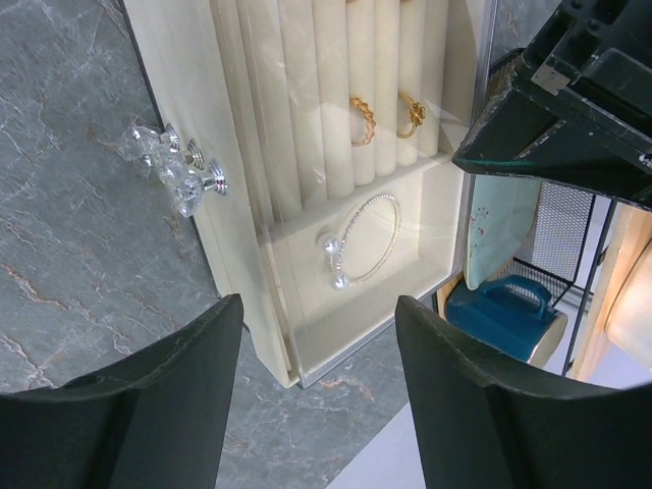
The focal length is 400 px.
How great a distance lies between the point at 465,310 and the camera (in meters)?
0.453

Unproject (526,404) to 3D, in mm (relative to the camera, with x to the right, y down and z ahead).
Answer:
(28, 22, 54)

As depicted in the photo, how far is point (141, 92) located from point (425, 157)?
0.531 feet

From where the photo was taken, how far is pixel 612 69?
0.110 m

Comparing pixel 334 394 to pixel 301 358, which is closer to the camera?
pixel 301 358

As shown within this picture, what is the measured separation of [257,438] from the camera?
0.377m

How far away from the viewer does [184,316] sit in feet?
0.879

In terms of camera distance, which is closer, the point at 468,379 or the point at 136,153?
the point at 468,379

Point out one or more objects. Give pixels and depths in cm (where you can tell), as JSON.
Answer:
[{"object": "beige tray box", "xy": [183, 92], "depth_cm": 15.7}, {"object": "thin silvery hoop", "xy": [375, 236]}, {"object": "blue mug", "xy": [504, 311], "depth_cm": 42.2}]

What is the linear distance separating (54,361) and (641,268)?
41.9 cm

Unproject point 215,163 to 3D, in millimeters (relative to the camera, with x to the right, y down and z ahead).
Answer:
(-43, -33, 158)

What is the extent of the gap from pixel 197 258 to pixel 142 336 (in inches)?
2.41

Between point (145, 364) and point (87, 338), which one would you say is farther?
point (87, 338)

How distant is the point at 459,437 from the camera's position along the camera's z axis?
8.1cm

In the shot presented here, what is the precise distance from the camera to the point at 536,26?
0.393 meters

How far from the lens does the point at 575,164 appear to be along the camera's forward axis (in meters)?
0.157

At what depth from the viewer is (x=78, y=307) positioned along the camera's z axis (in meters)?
0.220
